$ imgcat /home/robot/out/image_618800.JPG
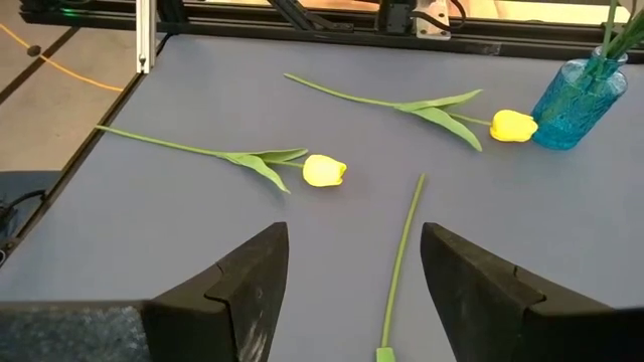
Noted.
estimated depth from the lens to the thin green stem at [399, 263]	30.3 centimetres.
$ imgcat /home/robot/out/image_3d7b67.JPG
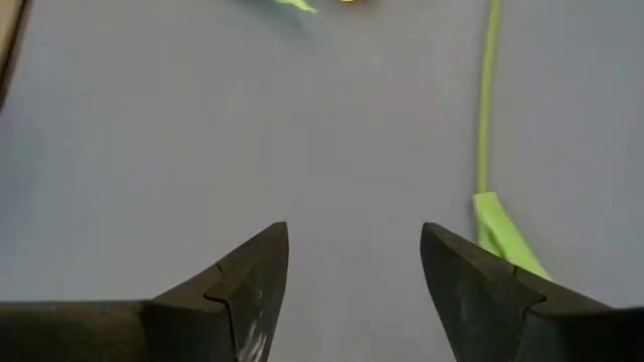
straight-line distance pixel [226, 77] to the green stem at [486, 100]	18.5 centimetres.
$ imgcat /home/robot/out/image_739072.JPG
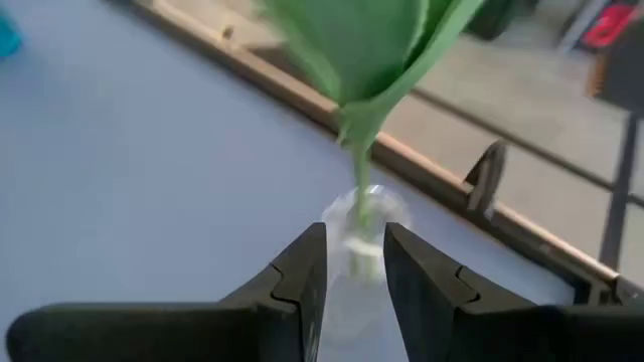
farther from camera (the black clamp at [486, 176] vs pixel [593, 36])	Pixel [593, 36].
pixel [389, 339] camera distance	24.5 centimetres.
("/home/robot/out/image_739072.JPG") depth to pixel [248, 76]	41.0 centimetres.
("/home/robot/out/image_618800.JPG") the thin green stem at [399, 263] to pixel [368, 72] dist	29.2 centimetres.
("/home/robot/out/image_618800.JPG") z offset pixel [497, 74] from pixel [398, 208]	12.8 centimetres.
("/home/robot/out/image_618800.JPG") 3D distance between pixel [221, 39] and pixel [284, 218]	35.6 centimetres.
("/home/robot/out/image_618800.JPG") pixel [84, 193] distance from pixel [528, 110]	54.5 centimetres.
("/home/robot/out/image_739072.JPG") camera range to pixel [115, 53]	42.0 centimetres.
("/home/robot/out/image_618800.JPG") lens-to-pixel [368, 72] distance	47.3 centimetres.
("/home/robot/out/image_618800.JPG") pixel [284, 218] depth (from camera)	33.4 centimetres.
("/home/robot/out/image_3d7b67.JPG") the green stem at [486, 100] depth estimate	21.5 centimetres.
